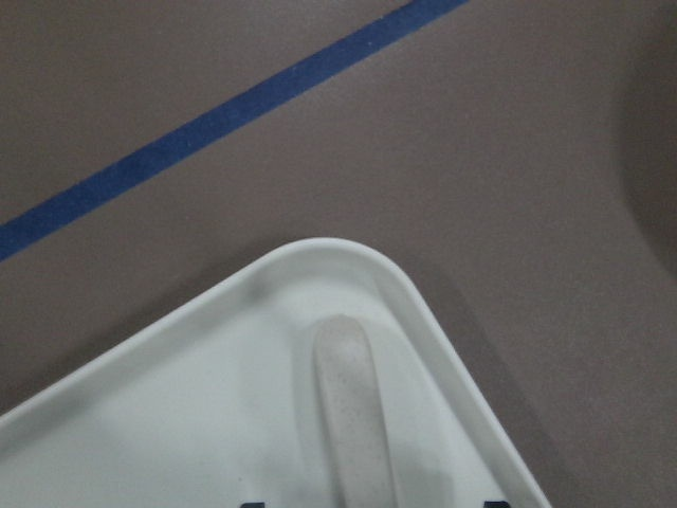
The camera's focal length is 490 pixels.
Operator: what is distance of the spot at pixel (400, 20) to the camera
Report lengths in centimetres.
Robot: 16.9 centimetres from the camera.
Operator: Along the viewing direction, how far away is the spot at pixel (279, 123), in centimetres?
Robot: About 16.3 centimetres.
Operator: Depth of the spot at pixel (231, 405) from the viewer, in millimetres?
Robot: I'd say 154 millimetres.
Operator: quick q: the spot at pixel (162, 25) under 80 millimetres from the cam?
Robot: nope
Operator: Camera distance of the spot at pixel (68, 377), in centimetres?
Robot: 14.3 centimetres from the camera.
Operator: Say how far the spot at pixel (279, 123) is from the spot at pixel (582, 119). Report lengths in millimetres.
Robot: Approximately 106 millimetres.
